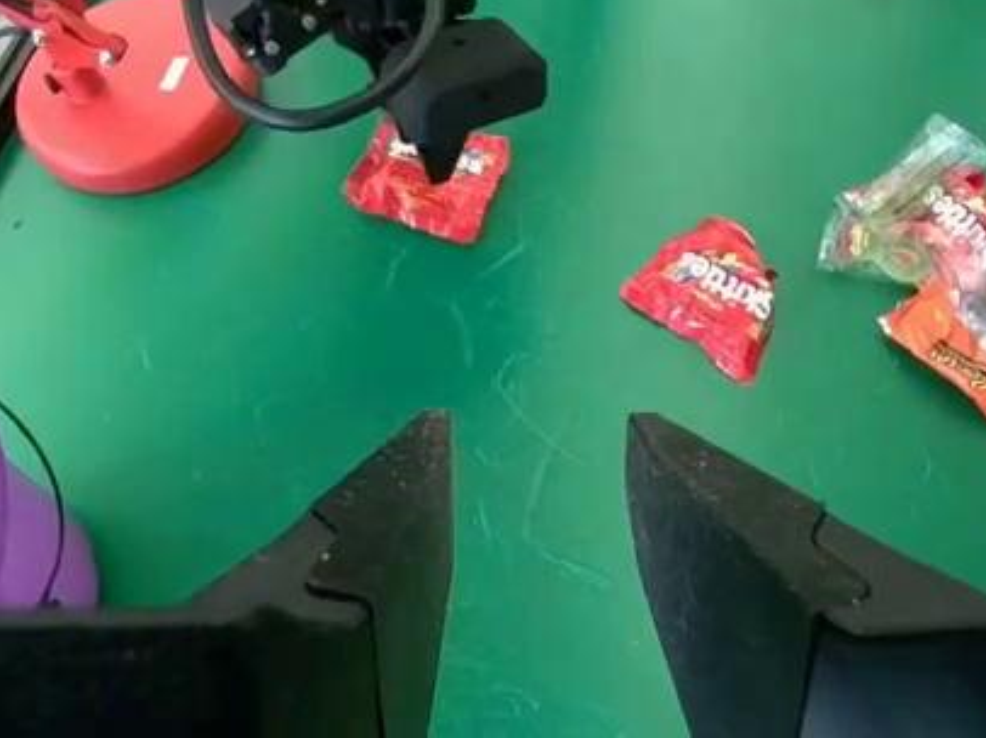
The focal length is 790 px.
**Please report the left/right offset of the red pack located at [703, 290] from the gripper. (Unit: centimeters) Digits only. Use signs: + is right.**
+10.6

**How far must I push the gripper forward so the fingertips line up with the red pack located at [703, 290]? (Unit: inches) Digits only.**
11.1

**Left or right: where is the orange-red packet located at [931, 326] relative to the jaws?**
right

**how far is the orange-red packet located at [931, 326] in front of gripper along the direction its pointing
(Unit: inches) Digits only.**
9.9

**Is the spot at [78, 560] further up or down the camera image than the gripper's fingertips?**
down

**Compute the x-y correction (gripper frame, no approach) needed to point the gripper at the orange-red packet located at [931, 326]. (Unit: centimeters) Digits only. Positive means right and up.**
+20.9, -8.0

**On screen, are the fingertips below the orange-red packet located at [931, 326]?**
yes

